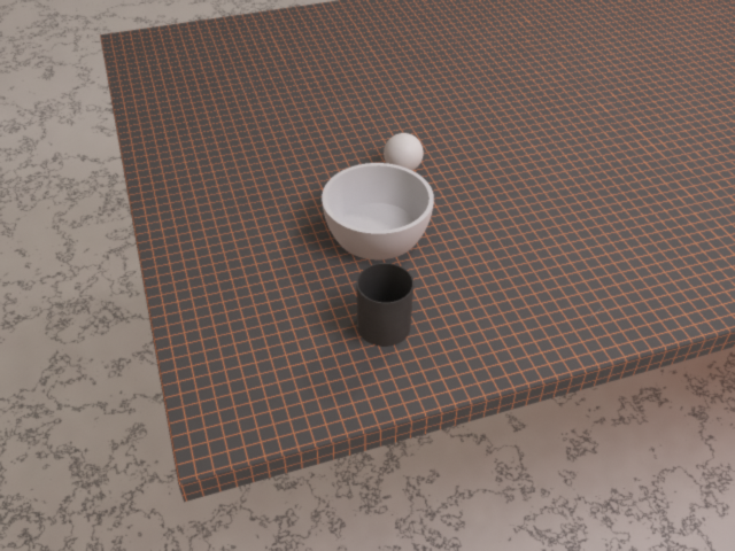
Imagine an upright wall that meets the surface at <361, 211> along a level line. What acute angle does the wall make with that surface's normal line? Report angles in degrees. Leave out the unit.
2
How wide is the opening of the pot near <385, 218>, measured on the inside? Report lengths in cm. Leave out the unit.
10
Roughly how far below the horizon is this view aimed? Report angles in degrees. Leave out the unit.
45
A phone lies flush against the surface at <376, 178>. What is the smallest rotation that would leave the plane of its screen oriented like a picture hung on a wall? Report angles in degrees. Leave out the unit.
10
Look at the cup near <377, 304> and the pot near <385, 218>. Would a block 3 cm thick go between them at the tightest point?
Yes
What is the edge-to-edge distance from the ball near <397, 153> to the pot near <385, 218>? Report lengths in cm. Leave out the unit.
3
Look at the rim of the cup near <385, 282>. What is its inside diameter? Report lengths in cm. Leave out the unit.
5
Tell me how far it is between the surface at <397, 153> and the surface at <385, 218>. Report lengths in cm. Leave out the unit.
8
